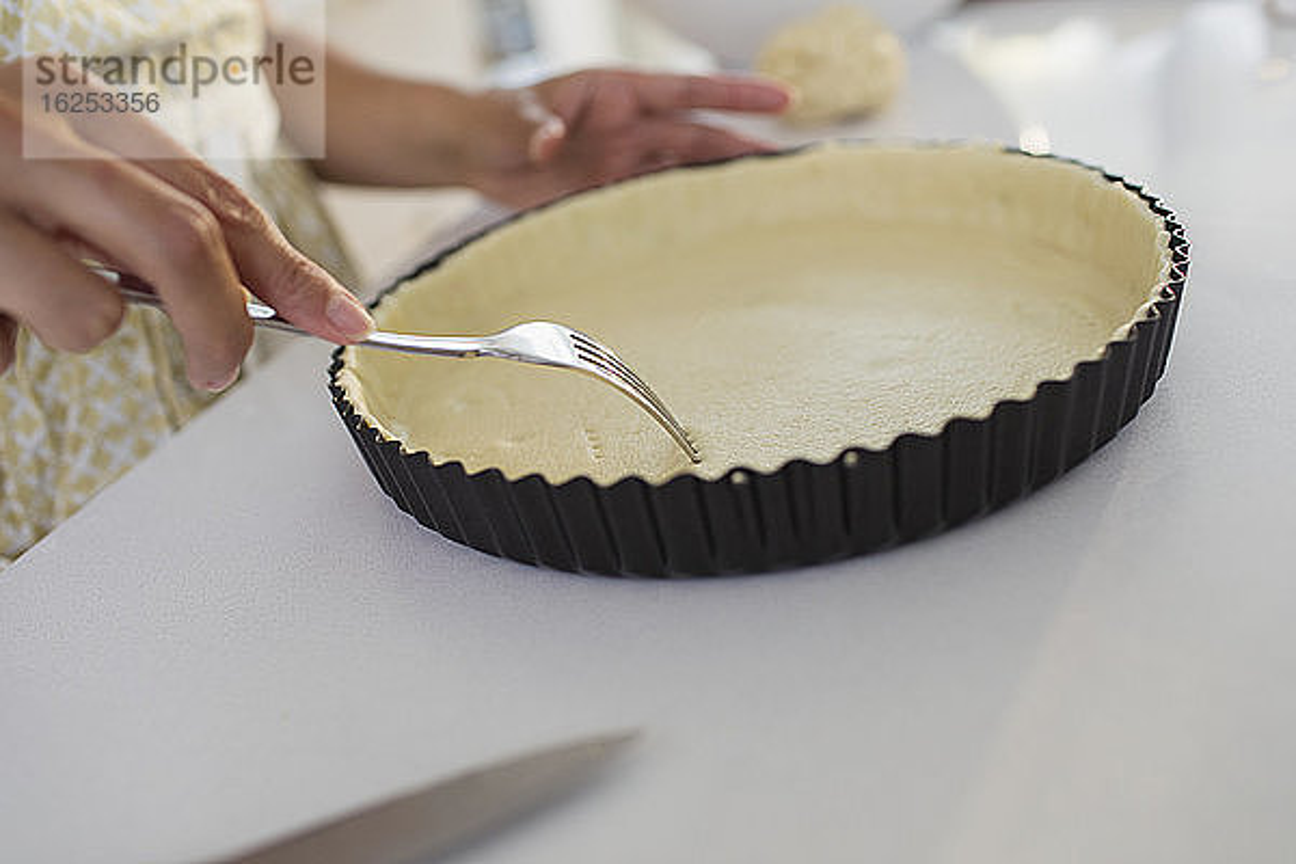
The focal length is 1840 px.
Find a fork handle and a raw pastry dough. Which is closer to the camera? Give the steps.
Fork handle: at (284, 325), depth ≈ 55.4 cm
Raw pastry dough: at (770, 307), depth ≈ 65.3 cm
Depths: 55.4 < 65.3
Closer: fork handle
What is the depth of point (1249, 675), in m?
0.458
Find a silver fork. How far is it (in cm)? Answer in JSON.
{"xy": [497, 344], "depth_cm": 56.6}
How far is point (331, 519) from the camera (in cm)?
58.8
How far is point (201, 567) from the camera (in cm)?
57.9
